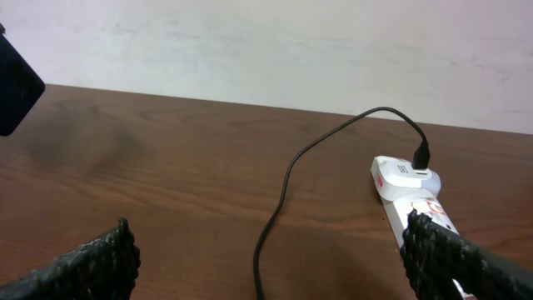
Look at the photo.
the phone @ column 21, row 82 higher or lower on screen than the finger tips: higher
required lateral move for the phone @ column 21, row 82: left
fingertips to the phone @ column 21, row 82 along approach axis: 20.6cm
